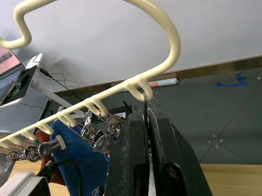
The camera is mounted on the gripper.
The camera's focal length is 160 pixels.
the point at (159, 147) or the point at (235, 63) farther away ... the point at (235, 63)
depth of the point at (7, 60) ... 109.8 centimetres
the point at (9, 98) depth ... 96.6 centimetres
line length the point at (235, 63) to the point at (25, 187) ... 120.8 centimetres
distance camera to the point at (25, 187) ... 13.2 centimetres
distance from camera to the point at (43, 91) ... 111.0 centimetres
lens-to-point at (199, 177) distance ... 6.0 centimetres
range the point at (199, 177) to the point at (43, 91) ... 122.9 centimetres
